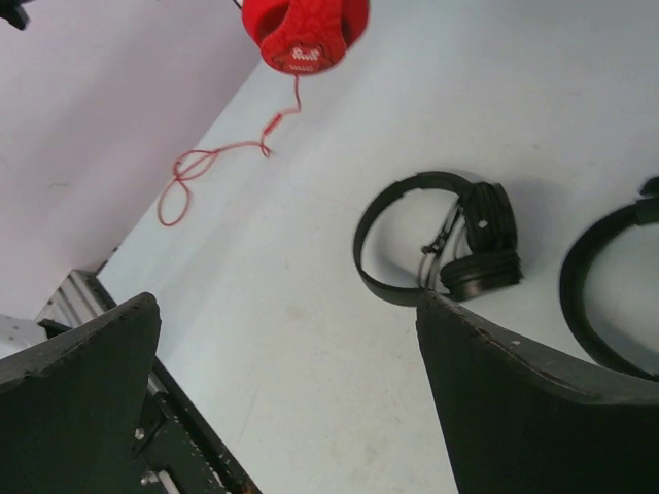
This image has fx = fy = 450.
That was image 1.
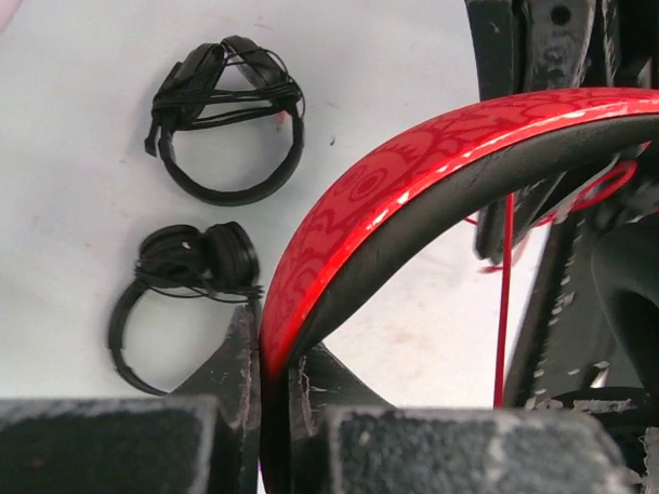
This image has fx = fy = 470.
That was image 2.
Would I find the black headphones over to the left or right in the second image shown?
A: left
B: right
A

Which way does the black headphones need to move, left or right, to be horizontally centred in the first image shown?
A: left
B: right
A

